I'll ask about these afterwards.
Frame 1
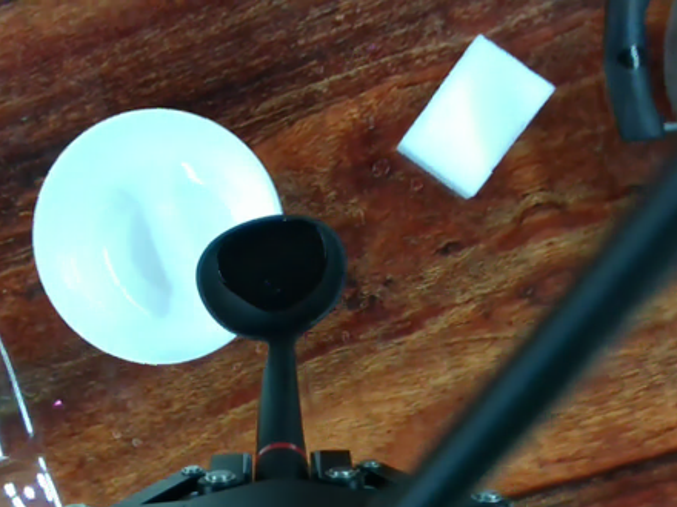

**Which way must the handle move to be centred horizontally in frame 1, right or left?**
left

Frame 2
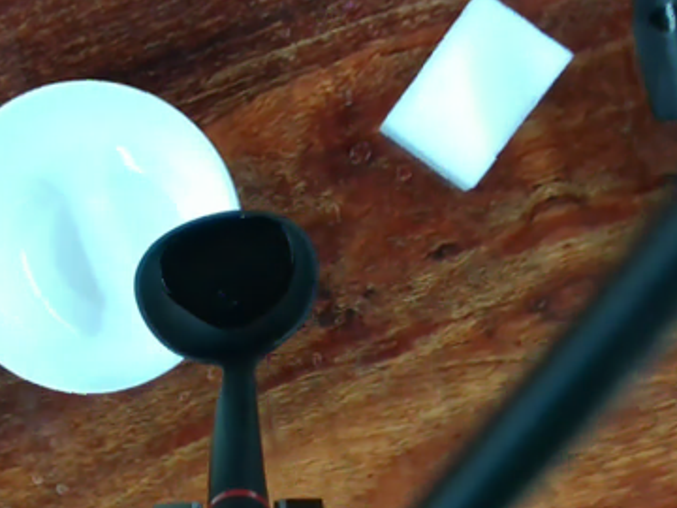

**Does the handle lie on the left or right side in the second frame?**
right

